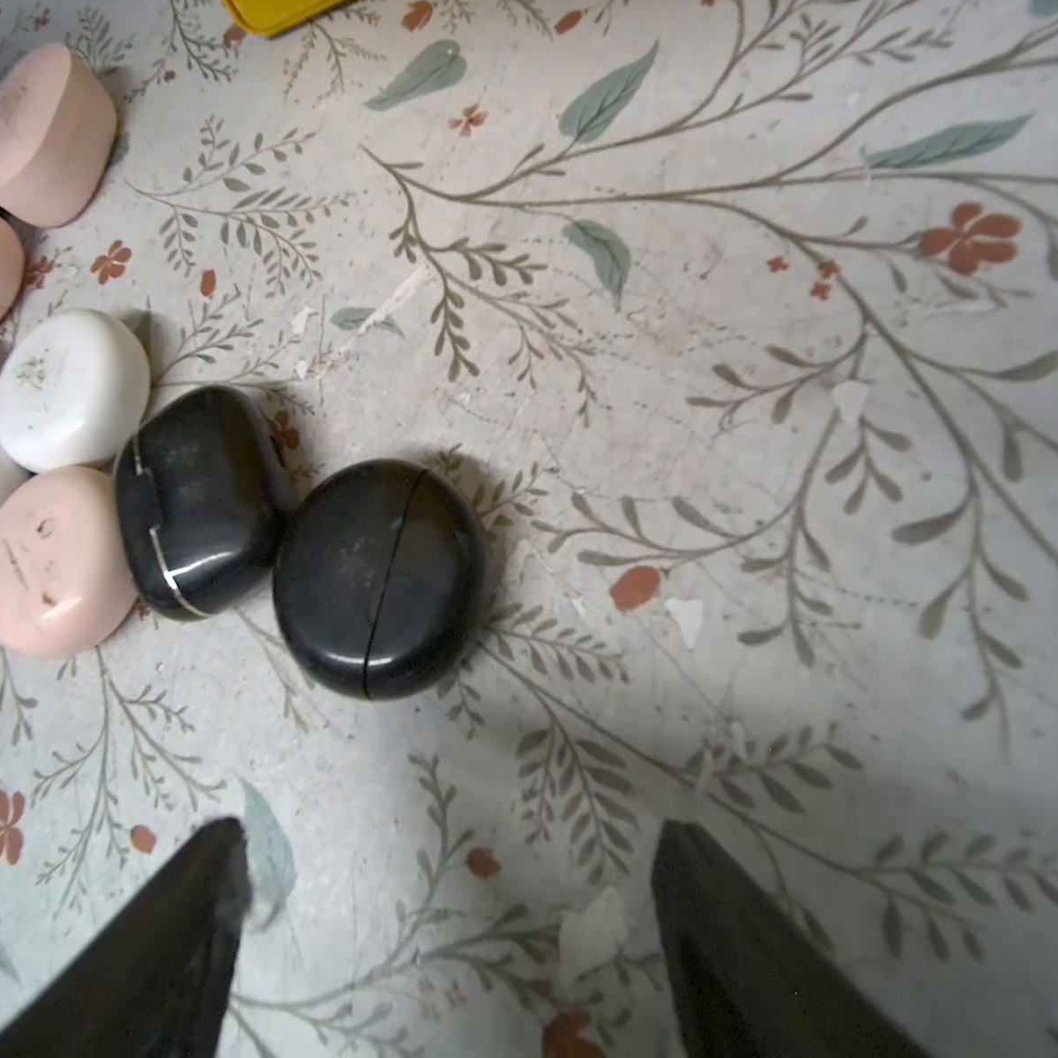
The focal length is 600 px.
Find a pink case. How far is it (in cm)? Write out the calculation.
Pixel: (57, 596)
Edges: (30, 480), (68, 656)
Apparent size = √((68 − 30)² + (656 − 480)²) = 180 px
Actual size ≈ 4.8 cm
Distance = focal length × actual size / apparent size = 600 × 4.8 / 180 = 16.0 cm
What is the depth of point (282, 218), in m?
0.19
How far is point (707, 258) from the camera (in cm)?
14.1
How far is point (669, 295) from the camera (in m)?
0.14
